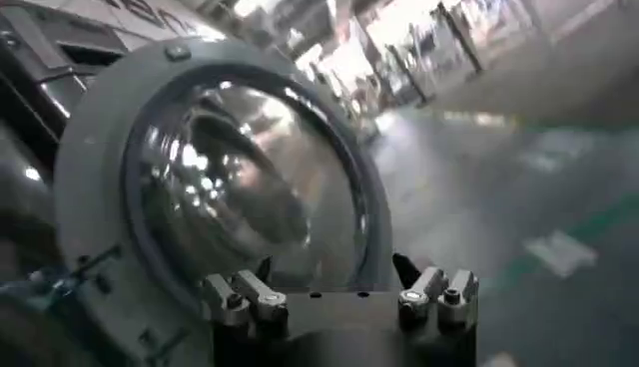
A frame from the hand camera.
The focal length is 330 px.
Along the camera's viewing axis, the surface at (88,51) is 58.6 cm out.
Looking through the camera, the surface at (37,32) is about 51.8 cm away.
distance from the surface at (88,51) to the surface at (37,32) is roughly 7.4 cm
